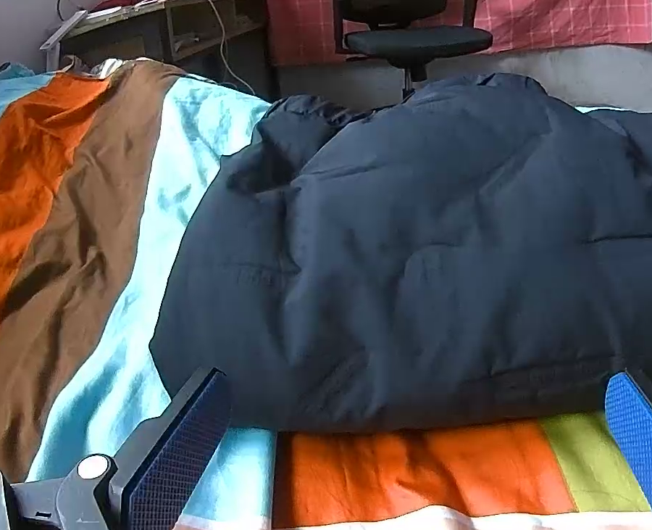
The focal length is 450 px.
Query: How far does the camera sit from the surface at 117,286?
1: 41cm
2: 19cm
3: 89cm
Result: 1
Query: checking depth order, the surface at 648,58 or the surface at 372,297 nearer the camera?
1: the surface at 648,58
2: the surface at 372,297
Result: 2
Query: How far away from the viewer does the surface at 598,57 sit?
1: 323cm
2: 42cm
3: 83cm
4: 163cm
Result: 4
Query: Work out how far the surface at 604,347 is from the camera's viewpoint.
1: 11cm
2: 18cm
Result: 2
